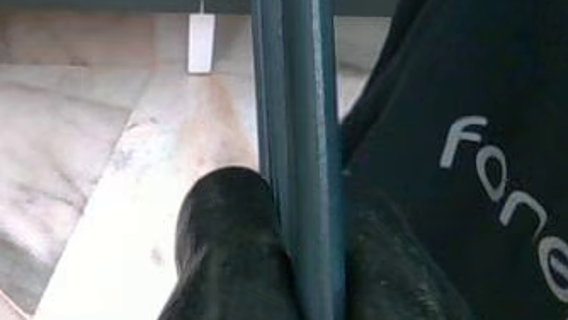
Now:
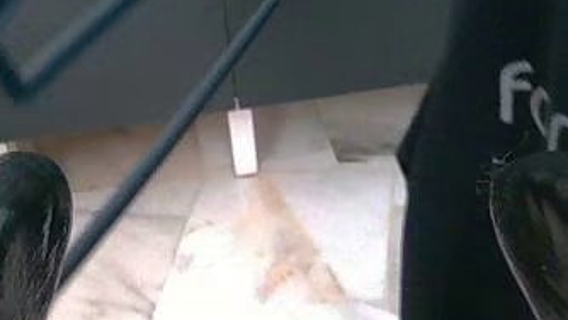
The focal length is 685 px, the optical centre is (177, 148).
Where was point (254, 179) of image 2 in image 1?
[205, 79]
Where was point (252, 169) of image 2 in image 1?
[205, 68]
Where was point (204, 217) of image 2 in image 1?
[149, 112]
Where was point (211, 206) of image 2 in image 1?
[158, 102]
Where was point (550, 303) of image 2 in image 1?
on the gripper
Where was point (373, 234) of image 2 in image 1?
hidden
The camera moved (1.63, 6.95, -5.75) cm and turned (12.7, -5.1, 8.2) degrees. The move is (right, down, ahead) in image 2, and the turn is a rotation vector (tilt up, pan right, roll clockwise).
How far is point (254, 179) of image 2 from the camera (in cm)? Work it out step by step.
Match in image 1: (205, 79)
Lens distortion: small
With the camera's turn undone = (205, 79) rotated by (-12.7, 5.1, -8.2) degrees = (267, 223)
Parallax in y = 223 - 179 = 44 px
Pixels from centre = 223 - 148 = 75 px
Depth = (focal length × move down - pixels from centre × move ahead) / parallax = (685 × 6.95 - 75 × (-5.75)) / 44 = (4760.75 - (-431.25)) / 44 = 5192 / 44 = 118.0 cm
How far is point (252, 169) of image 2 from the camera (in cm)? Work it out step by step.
Match in image 1: (205, 68)
Lens distortion: small
With the camera's turn undone = (205, 68) rotated by (-12.7, 5.1, -8.2) degrees = (266, 212)
Parallax in y = 212 - 169 = 43 px
Pixels from centre = 212 - 148 = 64 px
Depth = (focal length × move down - pixels from centre × move ahead) / parallax = (685 × 6.95 - 64 × (-5.75)) / 43 = (4760.75 - (-368)) / 43 = 5128.75 / 43 = 119.3 cm
